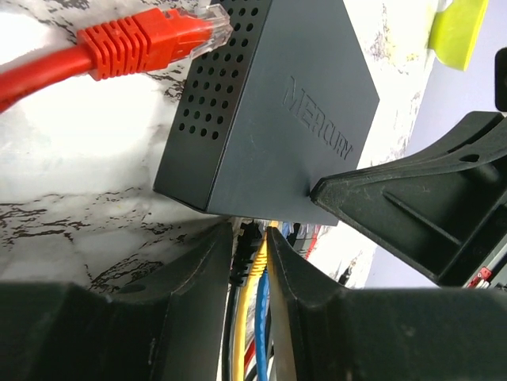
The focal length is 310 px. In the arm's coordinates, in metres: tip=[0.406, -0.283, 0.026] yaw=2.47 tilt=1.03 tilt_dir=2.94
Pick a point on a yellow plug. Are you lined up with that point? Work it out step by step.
Yellow plug: pixel (258, 266)
Spot straight below the gripper: (242, 233)
Error right in the picture ≈ 0.003 m
Error up in the picture ≈ -0.018 m
Picture right, in the arm's axes = (cos(yaw), sin(yaw)) = (cos(2.47), sin(2.47)) = (-0.783, 0.622)
Picture up, in the arm's axes = (-sin(yaw), cos(yaw)) = (-0.622, -0.783)
Move = error right × picture right + error up × picture up = 0.003 × (-0.783, 0.622) + (-0.018) × (-0.622, -0.783) = (0.009, 0.016) m
Target = tip + move = (0.406, -0.283) + (0.009, 0.016) = (0.415, -0.267) m
Distance to move = √(0.009² + 0.016²) = 0.018 m
Lined up (within 0.02 m)? 0.018 < 0.02, so yes
